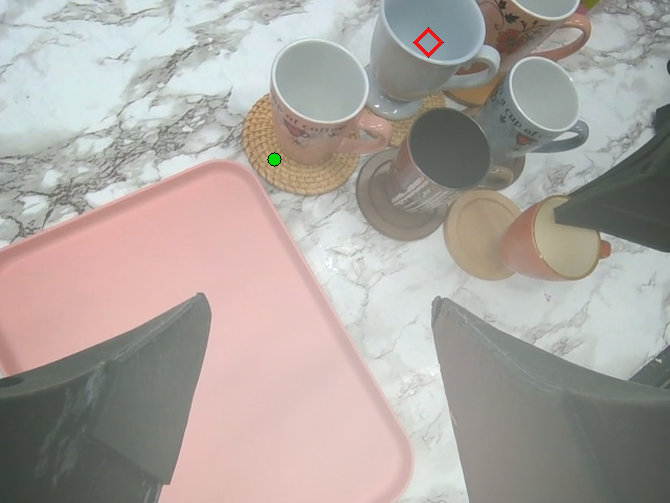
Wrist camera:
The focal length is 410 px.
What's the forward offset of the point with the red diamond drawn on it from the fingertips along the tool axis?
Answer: 29.2 centimetres
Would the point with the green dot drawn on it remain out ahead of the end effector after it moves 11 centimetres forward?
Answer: yes
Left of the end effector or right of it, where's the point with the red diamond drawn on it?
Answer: right
